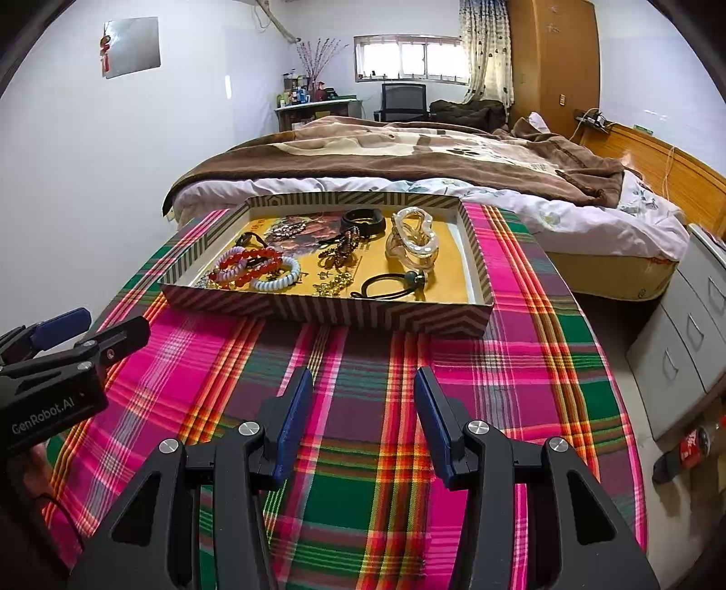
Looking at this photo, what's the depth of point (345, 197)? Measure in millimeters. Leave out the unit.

387

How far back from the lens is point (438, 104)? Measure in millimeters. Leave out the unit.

1927

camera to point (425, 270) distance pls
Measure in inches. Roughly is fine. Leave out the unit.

10

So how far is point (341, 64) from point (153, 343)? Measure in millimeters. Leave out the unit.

3053

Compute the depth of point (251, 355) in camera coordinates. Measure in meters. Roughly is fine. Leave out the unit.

0.21

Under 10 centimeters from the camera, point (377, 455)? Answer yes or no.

No

